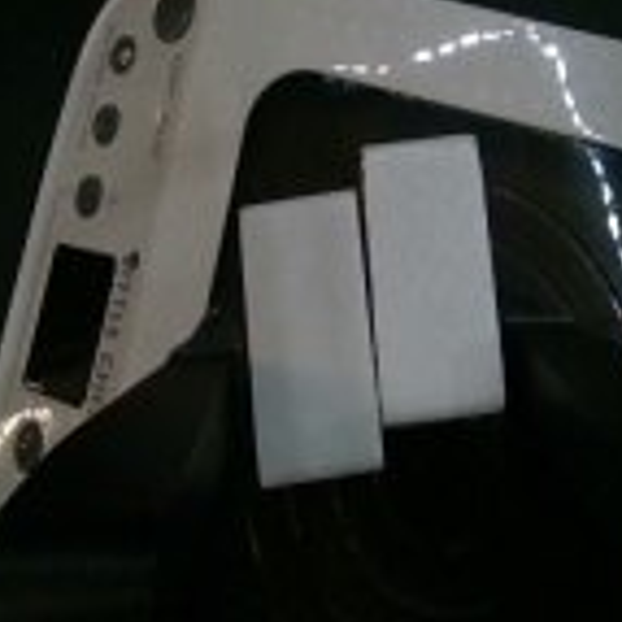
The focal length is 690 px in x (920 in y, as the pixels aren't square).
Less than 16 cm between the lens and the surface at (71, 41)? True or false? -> False.
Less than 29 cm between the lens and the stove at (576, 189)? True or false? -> True.
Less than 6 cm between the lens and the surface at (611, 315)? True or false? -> False.
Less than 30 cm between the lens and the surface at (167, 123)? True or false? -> True.
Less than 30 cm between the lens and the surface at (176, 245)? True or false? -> True.
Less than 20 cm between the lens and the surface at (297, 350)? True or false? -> True.
